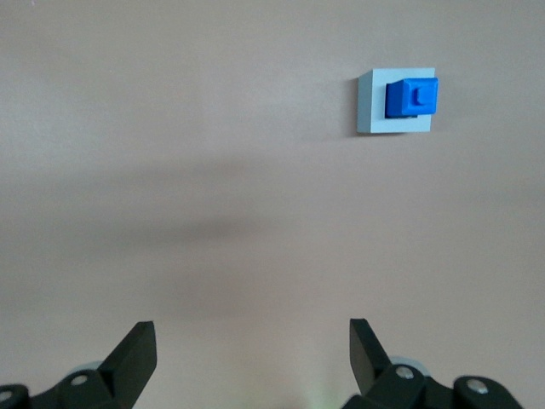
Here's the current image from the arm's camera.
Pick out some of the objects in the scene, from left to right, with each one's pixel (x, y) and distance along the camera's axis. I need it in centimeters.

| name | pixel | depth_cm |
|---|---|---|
| blue plastic block | [372, 85] | 47.7 |
| blue plastic block | [406, 97] | 43.5 |

